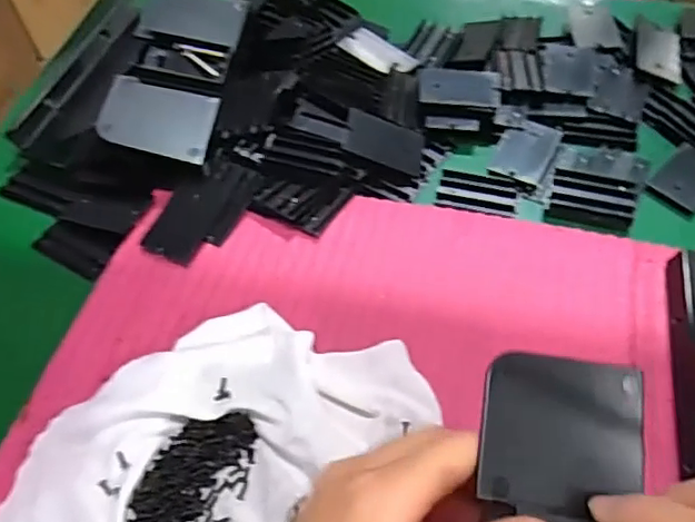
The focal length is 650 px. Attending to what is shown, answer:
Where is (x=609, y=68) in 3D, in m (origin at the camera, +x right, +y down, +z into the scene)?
(0.195, -0.143, 0.473)

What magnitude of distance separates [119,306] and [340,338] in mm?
133

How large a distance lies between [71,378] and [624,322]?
31.1 centimetres

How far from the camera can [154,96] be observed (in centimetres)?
43.9

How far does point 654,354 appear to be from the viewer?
0.35 metres

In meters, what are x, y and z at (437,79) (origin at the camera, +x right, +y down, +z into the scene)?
(0.066, -0.132, 0.467)

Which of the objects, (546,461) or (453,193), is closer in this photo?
(546,461)

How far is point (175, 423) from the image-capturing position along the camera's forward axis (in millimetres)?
340

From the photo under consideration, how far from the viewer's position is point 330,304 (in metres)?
0.38

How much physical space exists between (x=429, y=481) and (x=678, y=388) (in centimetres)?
18.1

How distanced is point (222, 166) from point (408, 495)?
27.1 cm

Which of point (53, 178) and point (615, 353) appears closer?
point (615, 353)

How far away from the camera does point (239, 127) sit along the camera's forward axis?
1.460ft

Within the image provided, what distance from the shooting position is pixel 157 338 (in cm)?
37.5

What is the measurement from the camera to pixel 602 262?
38.7 cm

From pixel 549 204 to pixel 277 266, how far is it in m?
0.18

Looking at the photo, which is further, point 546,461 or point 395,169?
point 395,169

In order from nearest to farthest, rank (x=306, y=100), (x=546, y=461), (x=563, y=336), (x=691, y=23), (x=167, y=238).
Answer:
(x=546, y=461) < (x=563, y=336) < (x=167, y=238) < (x=306, y=100) < (x=691, y=23)

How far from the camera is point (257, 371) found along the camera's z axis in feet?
1.12

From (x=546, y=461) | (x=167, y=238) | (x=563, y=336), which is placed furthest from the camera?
(x=167, y=238)

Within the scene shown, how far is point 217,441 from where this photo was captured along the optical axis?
0.33 meters

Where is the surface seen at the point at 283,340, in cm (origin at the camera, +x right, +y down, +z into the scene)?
(-3.5, 4.2, 35.0)

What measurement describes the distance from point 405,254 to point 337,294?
50mm
